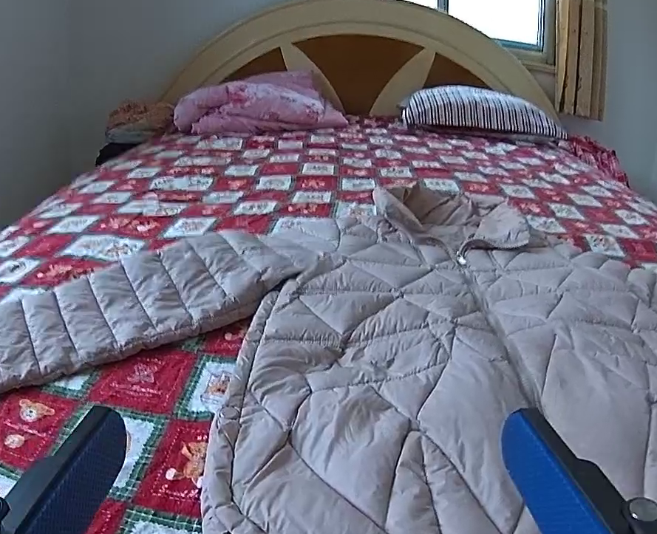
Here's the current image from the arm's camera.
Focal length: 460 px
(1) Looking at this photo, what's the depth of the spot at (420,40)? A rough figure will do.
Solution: It's about 1.5 m away.
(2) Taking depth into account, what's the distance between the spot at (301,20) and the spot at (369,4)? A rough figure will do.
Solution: It's about 0.3 m.
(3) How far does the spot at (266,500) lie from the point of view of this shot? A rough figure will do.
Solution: I'd estimate 0.2 m.
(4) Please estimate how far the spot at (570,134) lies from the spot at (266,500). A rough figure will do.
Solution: They're about 1.9 m apart.
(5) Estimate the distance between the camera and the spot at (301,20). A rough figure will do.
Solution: About 1.6 m.
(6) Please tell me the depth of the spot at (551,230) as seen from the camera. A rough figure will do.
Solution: About 0.7 m from the camera.
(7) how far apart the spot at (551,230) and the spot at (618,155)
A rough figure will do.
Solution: My estimate is 1.4 m.
